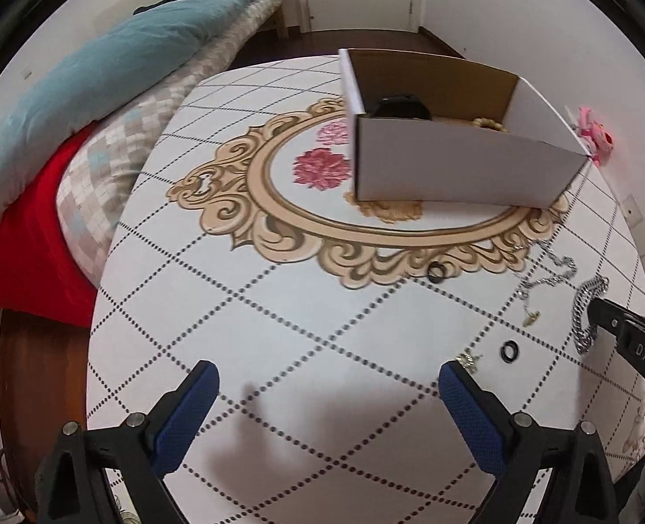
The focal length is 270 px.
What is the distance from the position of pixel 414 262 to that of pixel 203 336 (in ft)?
0.449

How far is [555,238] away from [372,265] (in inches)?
6.34

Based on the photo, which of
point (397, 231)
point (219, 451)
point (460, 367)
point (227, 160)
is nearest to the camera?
point (460, 367)

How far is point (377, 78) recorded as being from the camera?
7.62 inches

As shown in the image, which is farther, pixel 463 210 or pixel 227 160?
pixel 227 160

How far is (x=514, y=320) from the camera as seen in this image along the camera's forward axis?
137 mm

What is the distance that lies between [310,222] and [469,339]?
0.408 feet

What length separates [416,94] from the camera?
0.669 ft

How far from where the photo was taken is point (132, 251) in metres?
0.183

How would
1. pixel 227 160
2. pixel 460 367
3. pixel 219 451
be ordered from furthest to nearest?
pixel 227 160, pixel 219 451, pixel 460 367

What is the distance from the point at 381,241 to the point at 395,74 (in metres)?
0.156

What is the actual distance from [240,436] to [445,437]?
0.372 ft

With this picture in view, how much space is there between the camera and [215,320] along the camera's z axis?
0.502ft

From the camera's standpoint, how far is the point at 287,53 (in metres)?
1.307

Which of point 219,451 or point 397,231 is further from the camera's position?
point 397,231

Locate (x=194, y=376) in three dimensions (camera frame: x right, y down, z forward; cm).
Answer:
(-5.0, 4.3, 8.9)

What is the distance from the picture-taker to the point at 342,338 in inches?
5.62

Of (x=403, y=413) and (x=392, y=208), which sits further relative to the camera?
(x=392, y=208)

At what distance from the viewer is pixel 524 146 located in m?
0.120

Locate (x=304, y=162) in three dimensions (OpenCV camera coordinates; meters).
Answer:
(-0.015, -0.079, 0.204)

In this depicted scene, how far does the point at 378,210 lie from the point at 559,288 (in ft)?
0.493

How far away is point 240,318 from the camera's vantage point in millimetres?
152

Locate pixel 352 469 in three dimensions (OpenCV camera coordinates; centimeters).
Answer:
(1.5, 10.8, 11.0)
